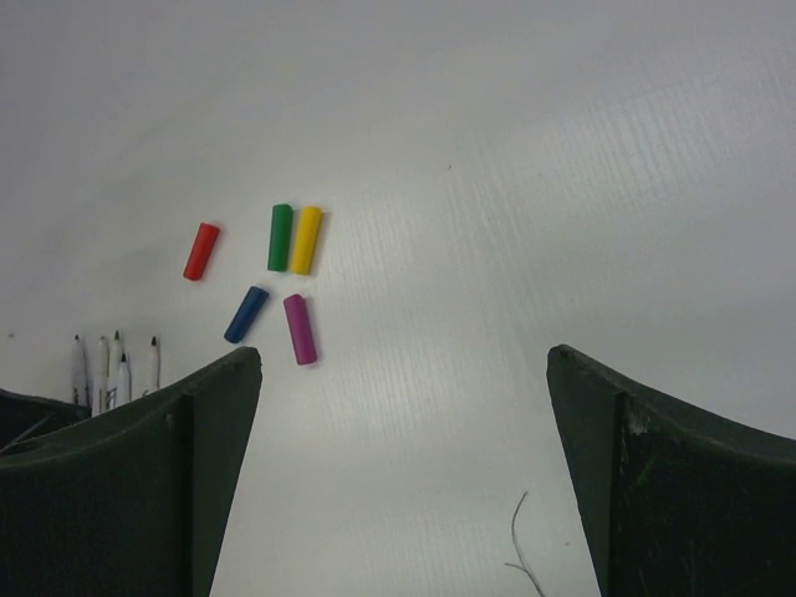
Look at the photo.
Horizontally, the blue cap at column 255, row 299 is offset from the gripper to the left.
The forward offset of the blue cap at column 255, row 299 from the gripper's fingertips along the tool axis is 0.115 m.
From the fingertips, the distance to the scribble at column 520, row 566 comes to 0.150 m.
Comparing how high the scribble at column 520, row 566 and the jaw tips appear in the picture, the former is lower.
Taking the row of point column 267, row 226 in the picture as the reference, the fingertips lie below it.
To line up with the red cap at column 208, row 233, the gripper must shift left.
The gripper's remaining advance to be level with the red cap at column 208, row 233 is 0.164 m.
